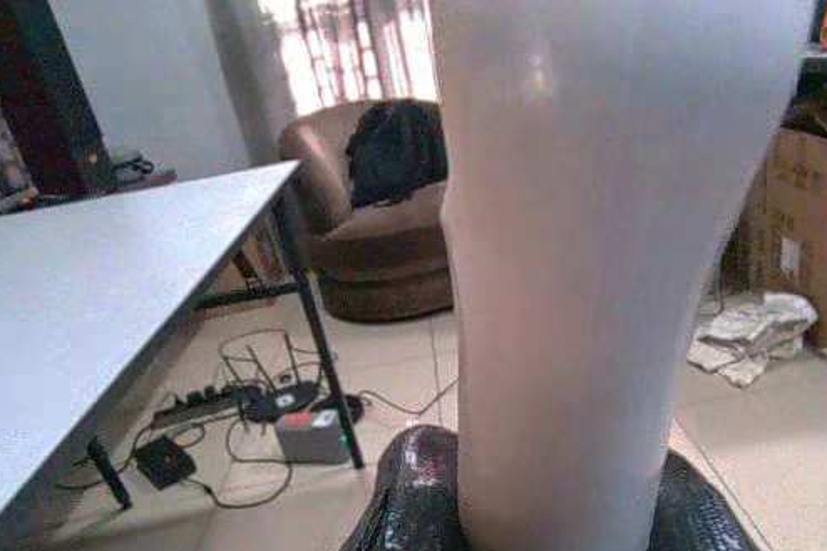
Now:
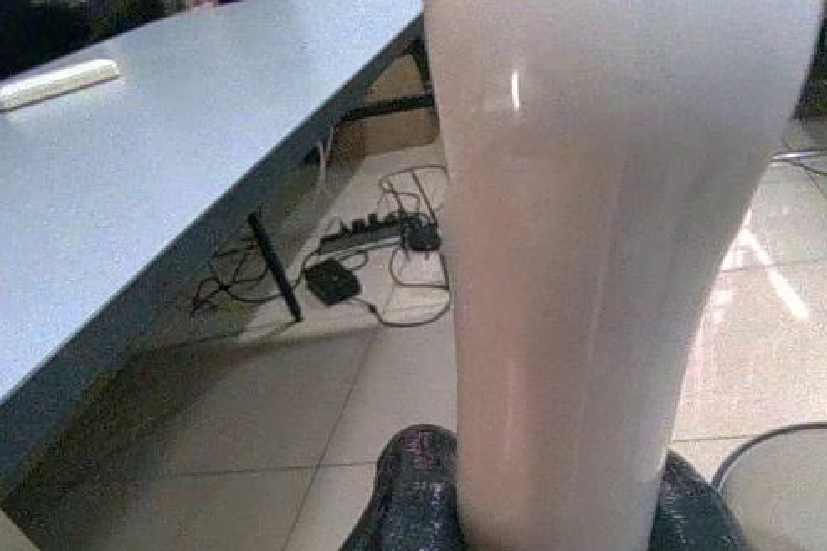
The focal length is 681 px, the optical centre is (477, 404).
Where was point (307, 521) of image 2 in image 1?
out of view
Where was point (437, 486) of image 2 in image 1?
on the gripper
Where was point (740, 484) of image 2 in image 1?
out of view
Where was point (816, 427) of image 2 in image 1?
out of view
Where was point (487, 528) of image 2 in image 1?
on the gripper
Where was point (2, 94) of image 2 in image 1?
out of view
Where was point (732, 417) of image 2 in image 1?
out of view
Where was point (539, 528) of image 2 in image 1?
moved
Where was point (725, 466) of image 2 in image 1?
out of view
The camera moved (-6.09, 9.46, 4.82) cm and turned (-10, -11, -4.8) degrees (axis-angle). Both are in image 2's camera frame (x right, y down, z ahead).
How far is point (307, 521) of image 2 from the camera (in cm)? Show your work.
Match in image 1: out of view, so can't triangulate
Depth ≈ 102.7 cm
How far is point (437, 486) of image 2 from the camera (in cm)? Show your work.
Match in image 1: it moves with the camera, so can't triangulate
Depth ≈ 7.6 cm
